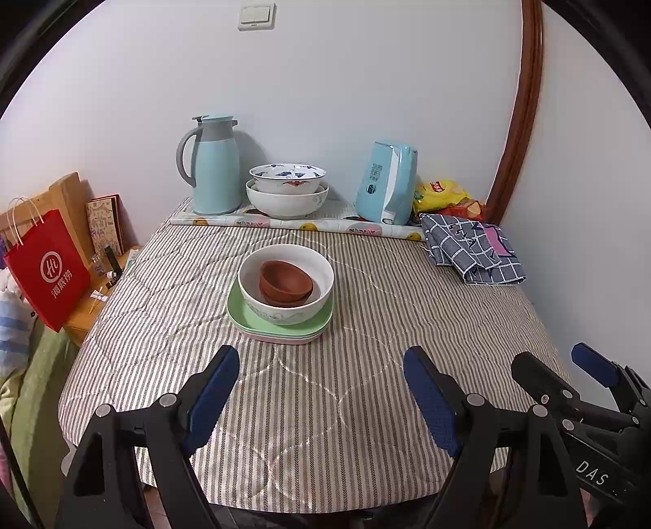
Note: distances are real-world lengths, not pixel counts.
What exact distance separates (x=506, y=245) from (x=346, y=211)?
449mm

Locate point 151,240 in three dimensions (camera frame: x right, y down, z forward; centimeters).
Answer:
(-38.2, -9.5, 46.3)

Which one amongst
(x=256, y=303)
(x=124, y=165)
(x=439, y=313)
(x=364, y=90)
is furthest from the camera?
(x=124, y=165)

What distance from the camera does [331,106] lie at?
0.527 metres

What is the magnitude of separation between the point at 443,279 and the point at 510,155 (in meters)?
0.547

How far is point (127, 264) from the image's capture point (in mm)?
571

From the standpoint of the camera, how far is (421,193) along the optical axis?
2.031 feet

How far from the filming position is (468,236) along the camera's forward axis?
523 mm

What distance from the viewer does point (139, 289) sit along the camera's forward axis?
356 millimetres

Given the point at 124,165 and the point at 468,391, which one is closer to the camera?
the point at 468,391

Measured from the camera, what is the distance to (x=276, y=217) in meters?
0.536

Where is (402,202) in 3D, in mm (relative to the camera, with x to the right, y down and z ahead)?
(190, -189, 547)

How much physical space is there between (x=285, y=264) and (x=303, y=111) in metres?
0.454

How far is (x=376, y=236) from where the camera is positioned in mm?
559

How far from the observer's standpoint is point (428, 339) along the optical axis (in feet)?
1.165

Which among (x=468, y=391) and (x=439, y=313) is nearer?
(x=468, y=391)

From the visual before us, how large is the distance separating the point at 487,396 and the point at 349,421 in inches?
8.34

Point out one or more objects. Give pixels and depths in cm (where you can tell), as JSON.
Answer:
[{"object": "electric kettle", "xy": [387, 183], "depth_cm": 52.4}, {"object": "red paper bag", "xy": [47, 269]}, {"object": "green plate", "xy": [240, 311], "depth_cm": 33.1}, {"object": "pink plate", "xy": [277, 340], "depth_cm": 30.8}, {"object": "round white bowl", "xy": [287, 315], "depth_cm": 28.5}, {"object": "table", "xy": [366, 387], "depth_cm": 28.7}]
